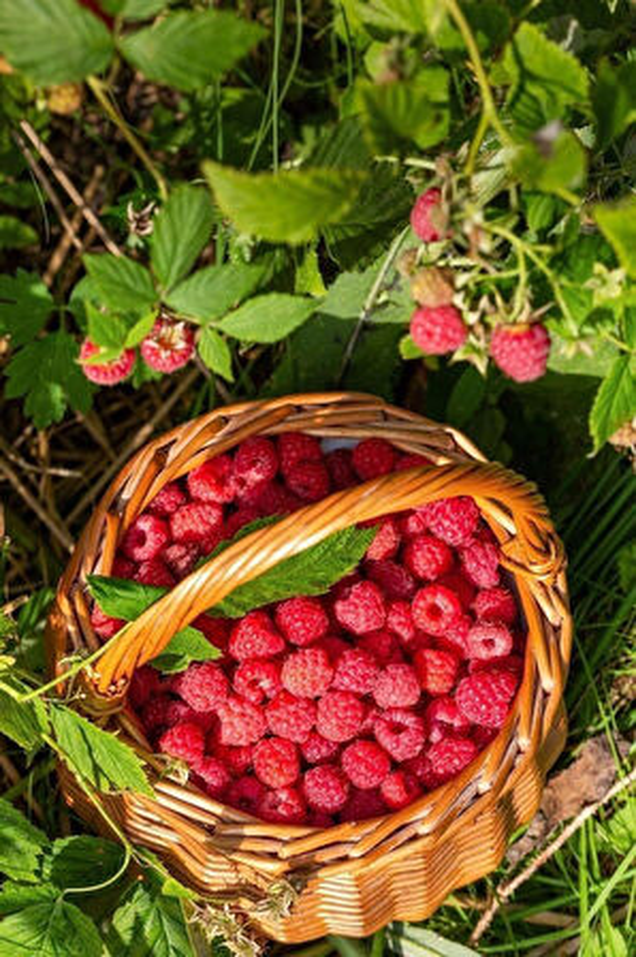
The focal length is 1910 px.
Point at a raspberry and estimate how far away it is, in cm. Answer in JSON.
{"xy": [487, 697], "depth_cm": 69.4}
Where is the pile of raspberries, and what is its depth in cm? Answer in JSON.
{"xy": [336, 650], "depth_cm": 71.9}
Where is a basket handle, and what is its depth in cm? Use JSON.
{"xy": [321, 524], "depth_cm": 61.5}
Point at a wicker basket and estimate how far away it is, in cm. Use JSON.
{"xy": [342, 851], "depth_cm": 65.9}
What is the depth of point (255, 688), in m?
0.709
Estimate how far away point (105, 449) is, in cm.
83.1
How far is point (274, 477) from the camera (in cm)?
73.9
